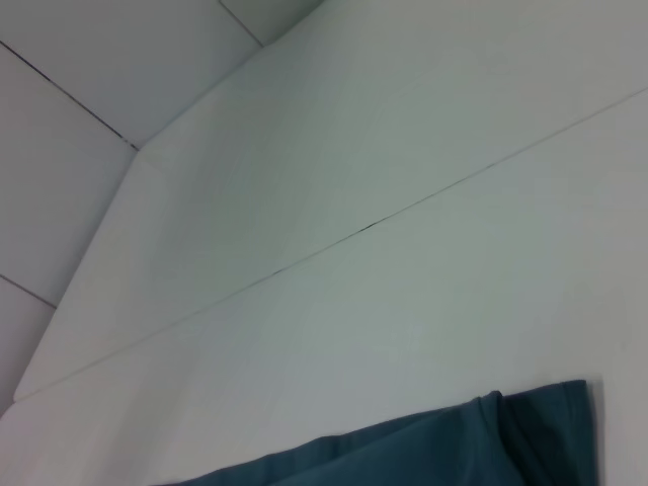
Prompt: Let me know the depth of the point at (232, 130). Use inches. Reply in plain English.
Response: The distance from the camera to the point at (232, 130) is 37.8 inches.

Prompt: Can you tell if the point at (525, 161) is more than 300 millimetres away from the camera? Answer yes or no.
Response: Yes.

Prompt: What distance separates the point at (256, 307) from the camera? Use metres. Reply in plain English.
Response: The point at (256, 307) is at a depth of 0.580 metres.

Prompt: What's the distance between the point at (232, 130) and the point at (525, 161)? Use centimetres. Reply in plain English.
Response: The direct distance between the point at (232, 130) and the point at (525, 161) works out to 61.0 centimetres.

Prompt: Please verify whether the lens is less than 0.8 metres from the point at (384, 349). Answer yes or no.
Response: Yes.

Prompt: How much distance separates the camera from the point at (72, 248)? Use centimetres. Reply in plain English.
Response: The point at (72, 248) lies at roughly 113.9 centimetres from the camera.

